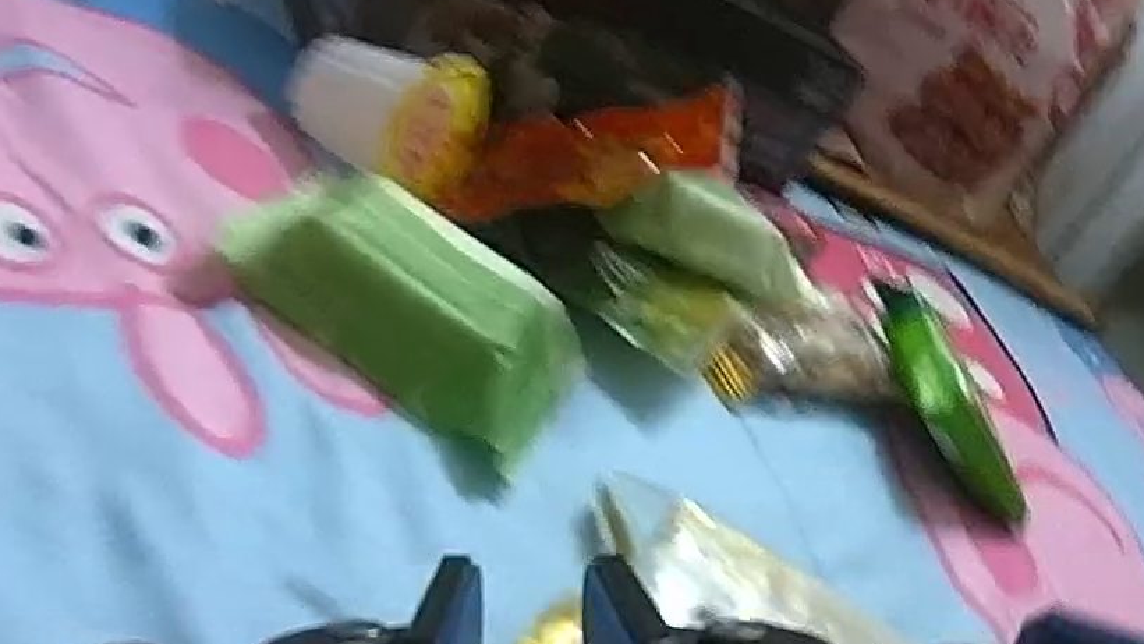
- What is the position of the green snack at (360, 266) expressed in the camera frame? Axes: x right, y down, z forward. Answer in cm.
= (-4.1, -1.6, 22.2)
